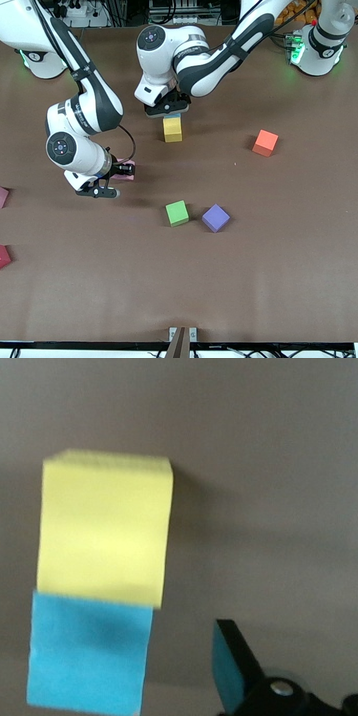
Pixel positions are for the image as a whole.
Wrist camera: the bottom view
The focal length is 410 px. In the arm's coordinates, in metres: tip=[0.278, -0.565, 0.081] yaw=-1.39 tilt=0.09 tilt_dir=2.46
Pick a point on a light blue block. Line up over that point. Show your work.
Light blue block: at (87, 654)
Going straight down, the gripper lands at: (99, 617)
Offset right in the picture ~ -0.005 m
Offset up in the picture ~ -0.017 m
Picture right, in the arm's axes = (cos(yaw), sin(yaw)) = (cos(-1.39), sin(-1.39)) = (0.180, -0.984)
Picture up, in the arm's axes = (-sin(yaw), cos(yaw)) = (0.984, 0.180)
Move = offset right * picture right + offset up * picture up = -0.005 * (0.180, -0.984) + (-0.017) * (0.984, 0.180) = (-0.018, 0.002) m
Target = tip + move = (0.278, -0.565) + (-0.018, 0.002) = (0.260, -0.563) m
Distance to move = sqrt((-0.018)**2 + 0.002**2) = 0.018 m
Lined up to begin with (within 0.02 m)? 0.018 < 0.02, so yes
